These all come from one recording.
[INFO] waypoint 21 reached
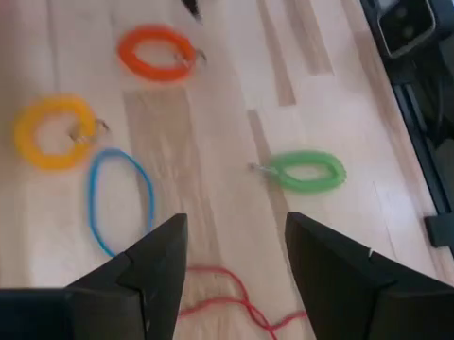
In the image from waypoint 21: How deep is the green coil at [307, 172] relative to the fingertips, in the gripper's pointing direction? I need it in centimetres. 12.2 cm.
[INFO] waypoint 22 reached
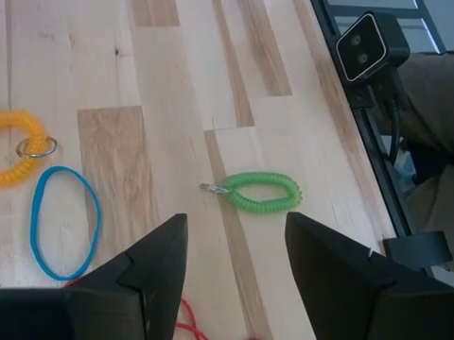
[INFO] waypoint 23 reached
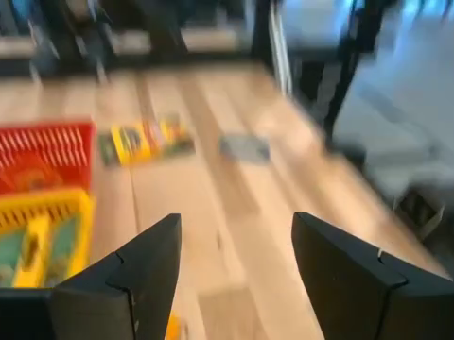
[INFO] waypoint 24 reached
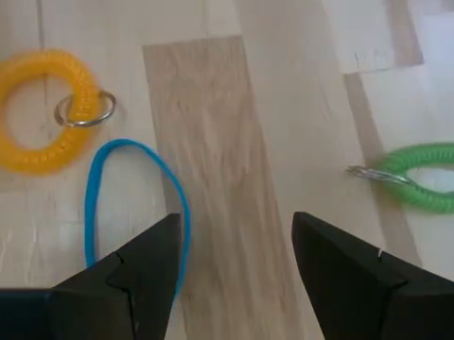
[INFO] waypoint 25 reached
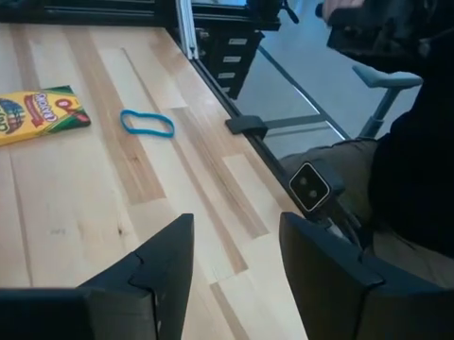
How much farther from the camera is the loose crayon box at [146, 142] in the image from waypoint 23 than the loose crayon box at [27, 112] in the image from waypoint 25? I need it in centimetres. 6.3 cm.
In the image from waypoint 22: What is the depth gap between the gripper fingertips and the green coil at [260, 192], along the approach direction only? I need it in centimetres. 11.5 cm.
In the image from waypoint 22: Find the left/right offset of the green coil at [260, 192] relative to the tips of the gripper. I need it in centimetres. Right by 2.5 cm.
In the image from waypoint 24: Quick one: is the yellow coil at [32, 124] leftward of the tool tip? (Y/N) Y.
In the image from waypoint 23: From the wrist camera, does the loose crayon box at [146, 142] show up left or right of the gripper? Left.
